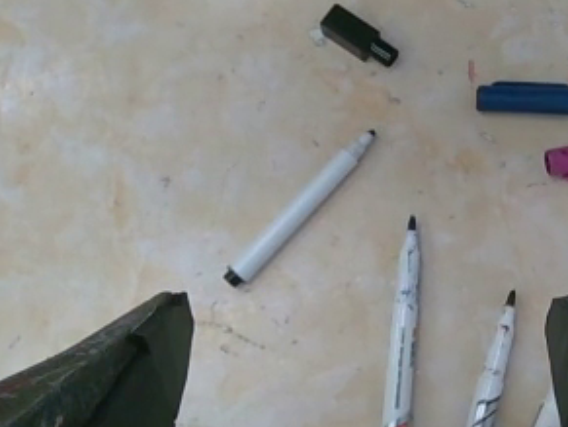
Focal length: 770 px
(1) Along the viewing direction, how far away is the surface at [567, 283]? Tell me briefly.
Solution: About 29.5 cm from the camera.
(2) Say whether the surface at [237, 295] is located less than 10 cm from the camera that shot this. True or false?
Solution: false
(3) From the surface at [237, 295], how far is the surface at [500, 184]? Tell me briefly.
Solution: Roughly 11.7 cm.
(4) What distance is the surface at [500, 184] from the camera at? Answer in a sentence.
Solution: Its depth is about 30.7 cm.
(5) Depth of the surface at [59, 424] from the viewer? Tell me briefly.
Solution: Roughly 9.4 cm.
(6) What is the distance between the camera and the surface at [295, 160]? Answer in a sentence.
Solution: I'd estimate 32.2 cm.
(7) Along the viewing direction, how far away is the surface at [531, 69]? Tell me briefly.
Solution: 31.4 cm.
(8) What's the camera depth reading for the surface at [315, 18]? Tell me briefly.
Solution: 33.3 cm from the camera.
